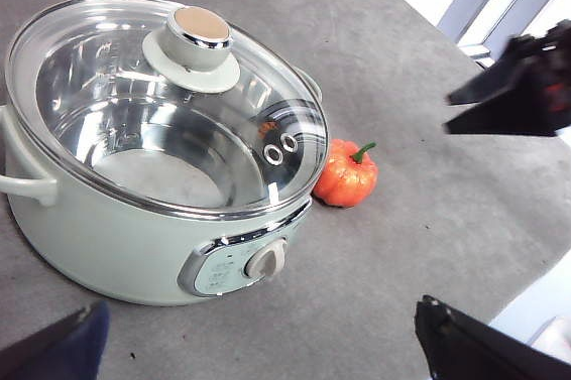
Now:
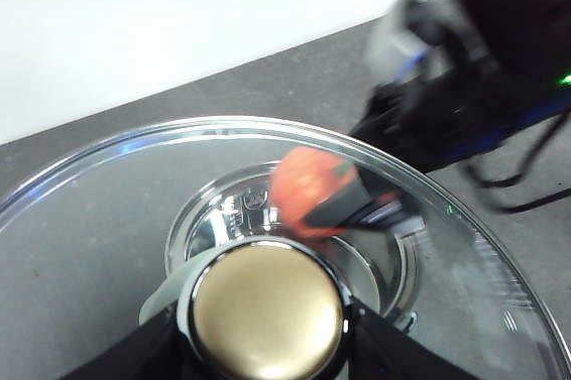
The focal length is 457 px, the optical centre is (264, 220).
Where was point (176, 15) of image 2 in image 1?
out of view
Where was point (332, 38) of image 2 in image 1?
out of view
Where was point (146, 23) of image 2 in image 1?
out of view
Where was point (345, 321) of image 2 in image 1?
moved
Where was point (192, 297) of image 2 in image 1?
moved
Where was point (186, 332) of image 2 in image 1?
moved
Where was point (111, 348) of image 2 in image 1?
on the gripper
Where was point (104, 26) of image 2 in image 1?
out of view
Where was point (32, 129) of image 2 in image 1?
out of view
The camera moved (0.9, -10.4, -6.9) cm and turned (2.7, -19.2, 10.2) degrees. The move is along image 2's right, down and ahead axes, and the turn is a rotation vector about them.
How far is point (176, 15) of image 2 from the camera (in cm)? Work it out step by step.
In image 1: out of view, so can't triangulate
Depth: about 77.4 cm
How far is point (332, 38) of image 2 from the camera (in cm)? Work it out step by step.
In image 1: out of view, so can't triangulate
Depth: about 98.2 cm
